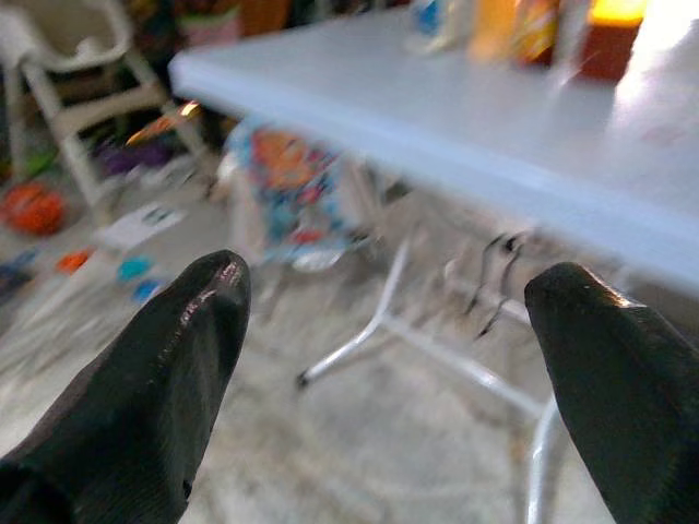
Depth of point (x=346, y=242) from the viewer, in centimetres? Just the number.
114.5
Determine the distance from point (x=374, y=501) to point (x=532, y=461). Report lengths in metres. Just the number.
0.306
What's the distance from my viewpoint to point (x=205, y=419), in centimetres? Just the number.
8.0
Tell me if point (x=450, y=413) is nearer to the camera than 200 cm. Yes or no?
yes
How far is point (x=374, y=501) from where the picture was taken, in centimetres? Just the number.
82.7
